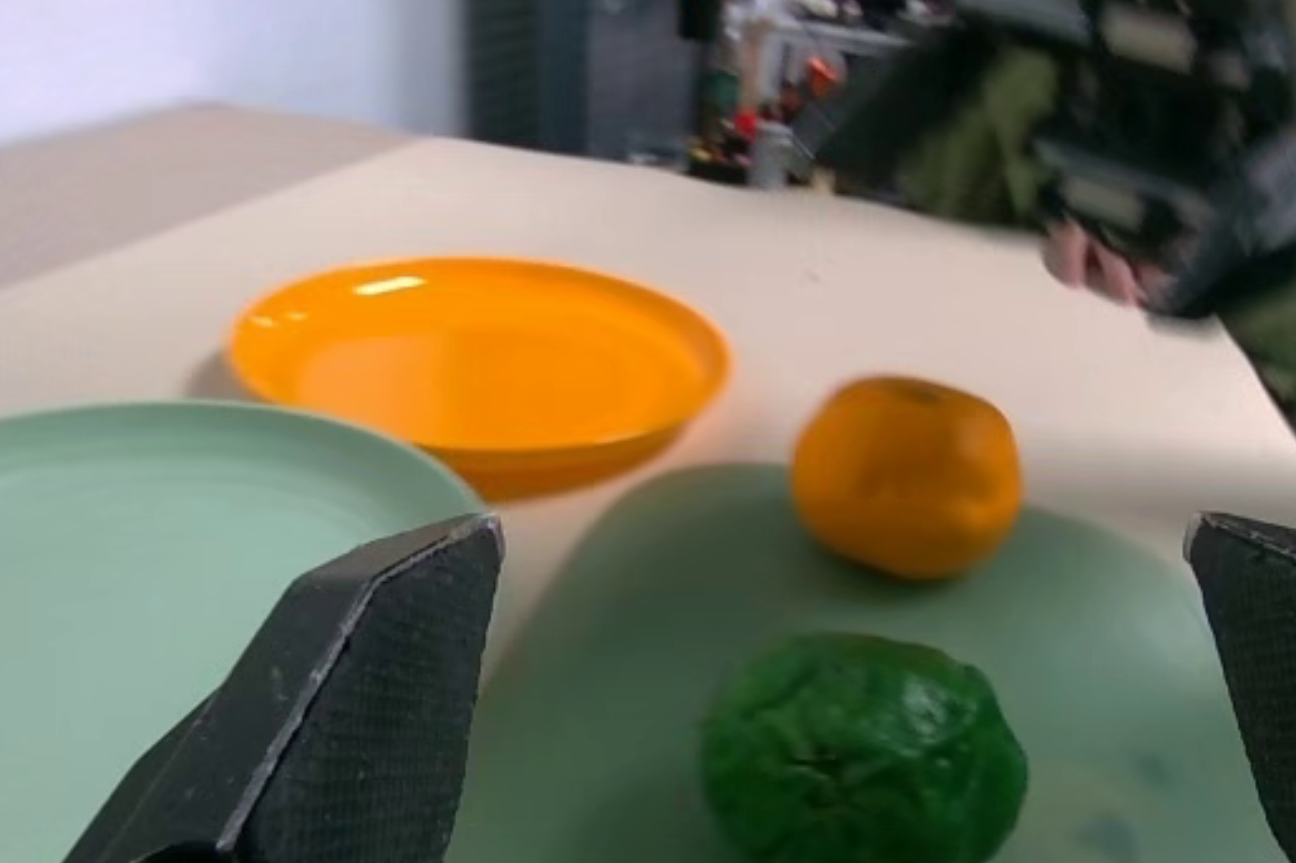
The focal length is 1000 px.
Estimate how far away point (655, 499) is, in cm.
34.4
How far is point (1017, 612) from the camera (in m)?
0.308
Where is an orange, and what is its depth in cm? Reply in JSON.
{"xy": [909, 474], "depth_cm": 29.1}
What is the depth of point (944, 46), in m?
0.224
